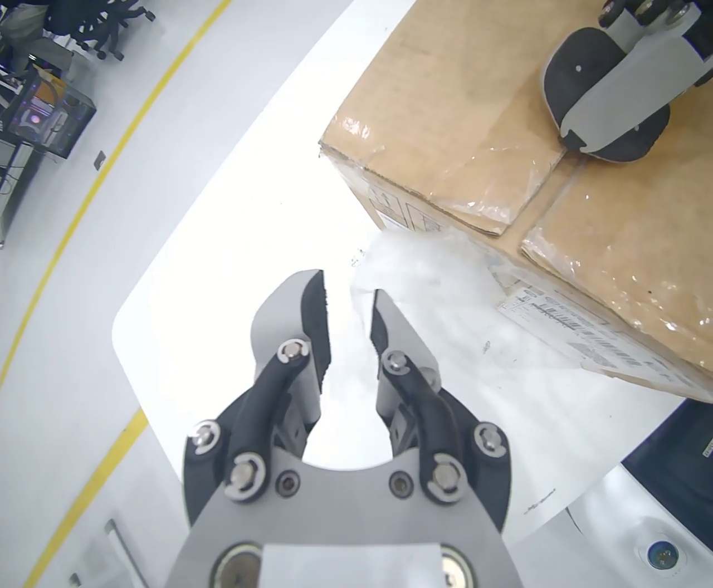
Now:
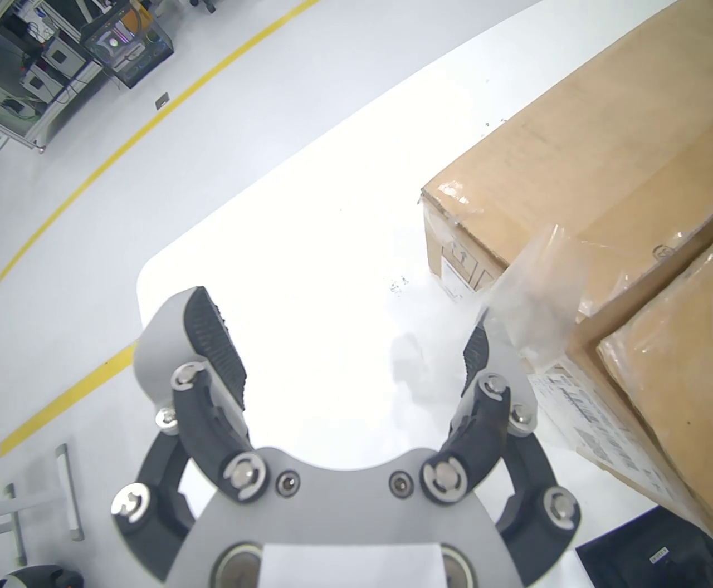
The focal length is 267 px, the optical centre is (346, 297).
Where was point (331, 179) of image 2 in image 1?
[264, 177]
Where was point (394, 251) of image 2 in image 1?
[345, 228]
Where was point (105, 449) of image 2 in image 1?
[150, 512]
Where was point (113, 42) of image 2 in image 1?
[35, 119]
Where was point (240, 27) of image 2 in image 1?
[152, 65]
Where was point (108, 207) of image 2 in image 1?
[80, 279]
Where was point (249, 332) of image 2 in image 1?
[230, 354]
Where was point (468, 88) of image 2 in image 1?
[370, 44]
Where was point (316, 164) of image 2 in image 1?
[246, 168]
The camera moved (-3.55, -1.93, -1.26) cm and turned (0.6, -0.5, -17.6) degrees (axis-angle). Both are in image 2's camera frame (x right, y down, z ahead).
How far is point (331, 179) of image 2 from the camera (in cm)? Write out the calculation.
Match in image 1: (264, 177)
Lens distortion: small
Without the rotation = (264, 177) rotated by (-0.6, 0.5, 17.6) degrees = (306, 162)
Shift in x = 306 − 331 = -25 px
Pixels from centre = 306 − 346 = -40 px
Depth = (focal length × move right − pixels from centre × move ahead) ÷ shift = (267 × (-3.55) − (-40) × (-1.26)) ÷ (-25) = (-947.85 − 50.4) ÷ (-25) = -998.25 ÷ (-25) = 39.9 cm
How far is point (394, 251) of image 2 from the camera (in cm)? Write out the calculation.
Match in image 1: (345, 228)
Lens distortion: small
Without the rotation = (345, 228) rotated by (-0.6, 0.5, 17.6) degrees = (368, 234)
Shift in x = 368 − 394 = -26 px
Pixels from centre = 368 − 346 = 22 px
Depth = (focal length × move right − pixels from centre × move ahead) ÷ shift = (267 × (-3.55) − 22 × (-1.26)) ÷ (-26) = (-947.85 − (-27.72)) ÷ (-26) = -920.13 ÷ (-26) = 35.4 cm
